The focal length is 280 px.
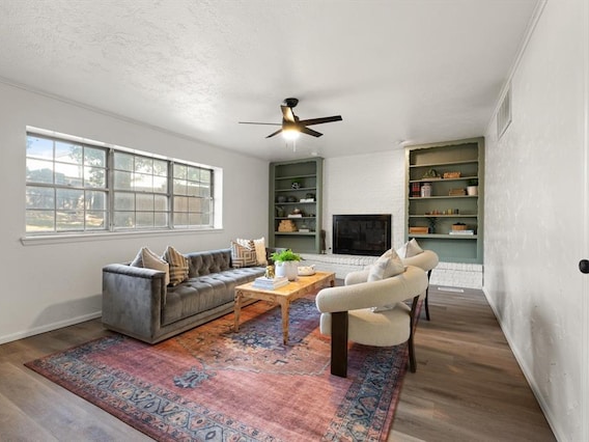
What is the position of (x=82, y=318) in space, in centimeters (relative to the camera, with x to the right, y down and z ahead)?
(-252, 115, 336)

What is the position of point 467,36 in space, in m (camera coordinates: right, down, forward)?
(1.30, -1.39, 2.16)

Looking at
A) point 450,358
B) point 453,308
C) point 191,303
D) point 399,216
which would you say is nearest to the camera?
point 450,358

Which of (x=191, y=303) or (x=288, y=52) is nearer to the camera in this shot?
(x=288, y=52)

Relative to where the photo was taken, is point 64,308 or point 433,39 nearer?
point 433,39

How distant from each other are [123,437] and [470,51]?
3.61 metres

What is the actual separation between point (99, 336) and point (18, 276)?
1018 millimetres

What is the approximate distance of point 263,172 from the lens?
6.69 metres

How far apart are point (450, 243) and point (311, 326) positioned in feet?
11.8

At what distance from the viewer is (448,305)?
13.0ft

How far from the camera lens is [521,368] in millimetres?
2287

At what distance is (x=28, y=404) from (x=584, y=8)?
3.80m

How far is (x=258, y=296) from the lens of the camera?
9.54ft

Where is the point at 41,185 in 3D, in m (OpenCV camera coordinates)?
(-2.84, -0.40, 3.16)

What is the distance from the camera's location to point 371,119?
156 inches

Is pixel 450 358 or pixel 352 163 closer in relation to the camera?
pixel 450 358

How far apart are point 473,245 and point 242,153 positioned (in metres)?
4.77

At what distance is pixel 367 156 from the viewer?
6025 millimetres

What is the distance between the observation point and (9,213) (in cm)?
281

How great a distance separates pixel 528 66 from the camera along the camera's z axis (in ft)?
7.16

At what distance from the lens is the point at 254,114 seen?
369 centimetres

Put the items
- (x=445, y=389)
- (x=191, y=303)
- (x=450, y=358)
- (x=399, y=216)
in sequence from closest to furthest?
1. (x=445, y=389)
2. (x=450, y=358)
3. (x=191, y=303)
4. (x=399, y=216)

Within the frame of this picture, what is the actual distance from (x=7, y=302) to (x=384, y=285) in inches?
141
